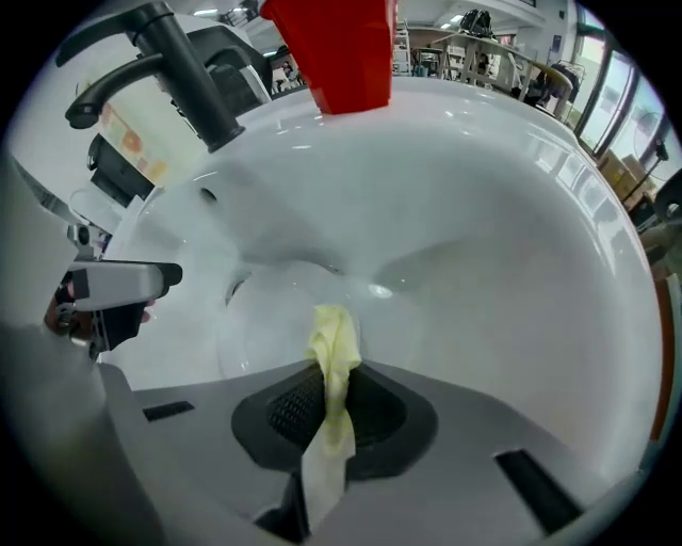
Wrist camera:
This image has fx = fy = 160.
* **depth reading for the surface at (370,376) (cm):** 8
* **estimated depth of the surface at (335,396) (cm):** 9
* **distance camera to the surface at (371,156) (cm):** 7
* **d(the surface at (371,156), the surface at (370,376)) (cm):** 12
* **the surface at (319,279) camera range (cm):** 16
